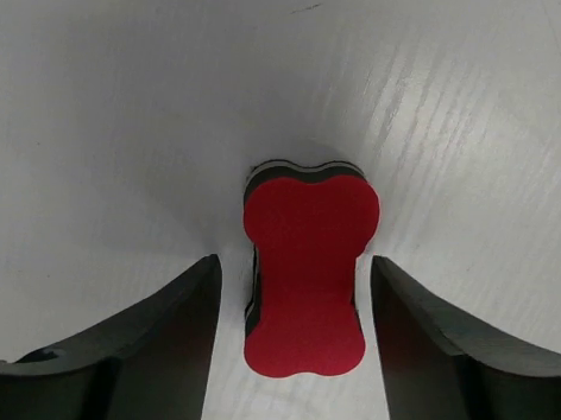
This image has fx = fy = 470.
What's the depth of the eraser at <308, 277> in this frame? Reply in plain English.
Along the camera's viewing axis, the eraser at <308, 277> is 14.1 cm out.

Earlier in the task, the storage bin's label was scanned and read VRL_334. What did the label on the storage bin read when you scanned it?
VRL_334

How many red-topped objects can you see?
There is one red-topped object.

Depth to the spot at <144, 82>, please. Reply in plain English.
The picture puts the spot at <144, 82> at a depth of 14.3 cm.

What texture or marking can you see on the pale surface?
It has faint, streaky lines that look like wood grain.

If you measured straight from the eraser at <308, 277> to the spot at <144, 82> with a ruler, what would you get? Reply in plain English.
Straight-line distance, the eraser at <308, 277> to the spot at <144, 82>: 7.7 cm.

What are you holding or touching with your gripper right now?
I'm not holding anything; my fingers are open.

